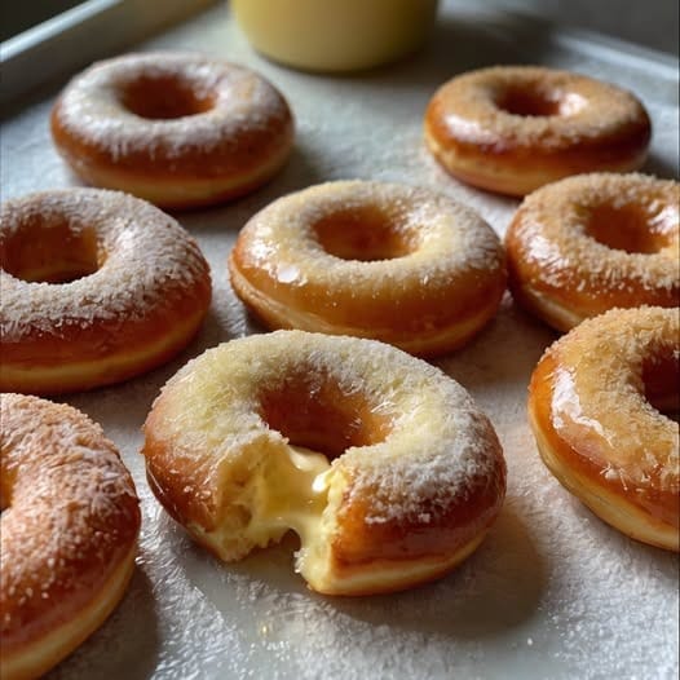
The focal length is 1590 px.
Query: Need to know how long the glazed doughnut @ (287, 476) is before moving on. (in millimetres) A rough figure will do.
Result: 89 mm
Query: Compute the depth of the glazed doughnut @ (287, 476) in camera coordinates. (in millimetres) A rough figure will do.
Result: 392 mm
